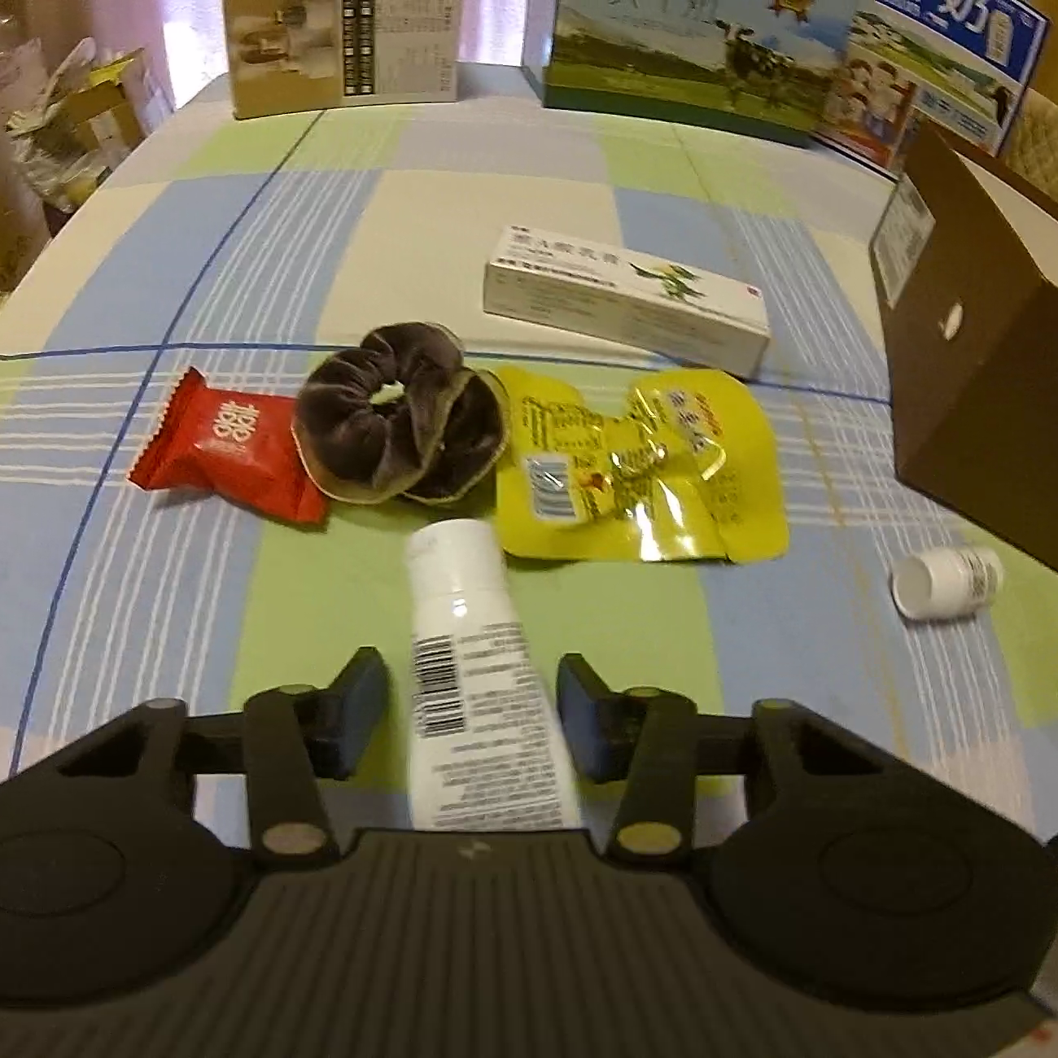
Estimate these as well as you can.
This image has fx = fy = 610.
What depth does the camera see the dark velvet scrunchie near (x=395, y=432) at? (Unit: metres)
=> Roughly 0.180 metres.
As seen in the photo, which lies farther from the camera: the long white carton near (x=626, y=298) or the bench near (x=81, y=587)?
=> The long white carton.
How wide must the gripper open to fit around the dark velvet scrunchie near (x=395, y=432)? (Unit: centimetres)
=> Roughly 6.8 centimetres.
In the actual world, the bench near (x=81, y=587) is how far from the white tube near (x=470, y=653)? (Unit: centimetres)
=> Roughly 13.9 centimetres.
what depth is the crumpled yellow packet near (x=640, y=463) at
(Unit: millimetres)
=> Roughly 200 millimetres.
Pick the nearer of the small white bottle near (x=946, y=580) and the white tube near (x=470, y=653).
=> The white tube.
